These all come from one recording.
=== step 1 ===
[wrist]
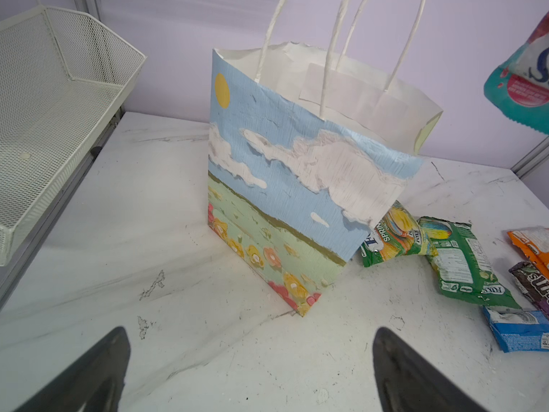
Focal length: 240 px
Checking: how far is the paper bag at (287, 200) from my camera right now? 26 cm
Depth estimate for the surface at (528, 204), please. 70 cm
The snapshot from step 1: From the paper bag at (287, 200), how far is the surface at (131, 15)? 53 cm
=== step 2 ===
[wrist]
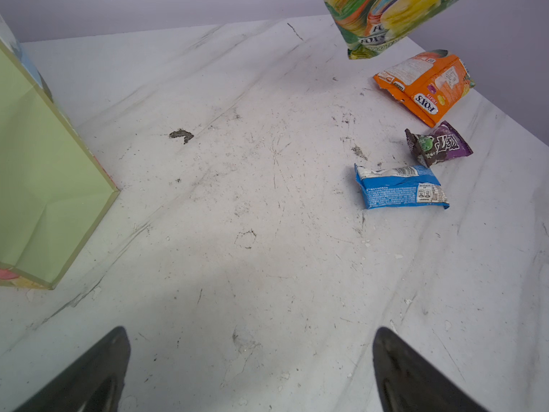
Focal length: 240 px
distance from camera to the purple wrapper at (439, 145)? 36 cm
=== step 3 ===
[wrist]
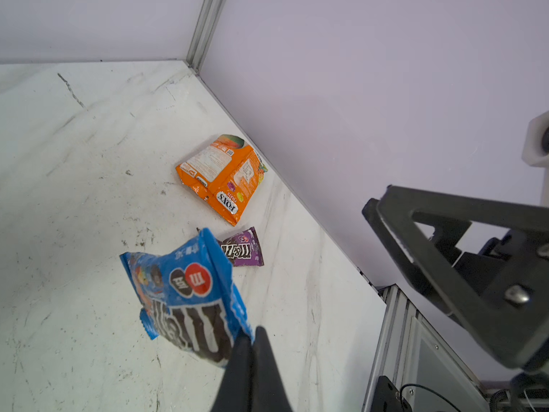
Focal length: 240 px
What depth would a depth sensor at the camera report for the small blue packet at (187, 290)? 10 cm
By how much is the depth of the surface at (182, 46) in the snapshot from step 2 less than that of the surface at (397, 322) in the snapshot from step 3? 11 cm
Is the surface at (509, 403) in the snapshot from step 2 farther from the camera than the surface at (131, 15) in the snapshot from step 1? Nope
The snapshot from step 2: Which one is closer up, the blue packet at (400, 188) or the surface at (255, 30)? The blue packet at (400, 188)
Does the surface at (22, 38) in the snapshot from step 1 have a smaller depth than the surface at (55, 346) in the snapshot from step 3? Nope
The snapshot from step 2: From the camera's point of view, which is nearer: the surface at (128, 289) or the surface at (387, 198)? The surface at (128, 289)
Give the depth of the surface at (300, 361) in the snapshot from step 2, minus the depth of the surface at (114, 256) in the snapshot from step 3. -7 cm
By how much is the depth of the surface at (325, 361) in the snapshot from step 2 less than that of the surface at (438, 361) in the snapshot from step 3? 32 cm
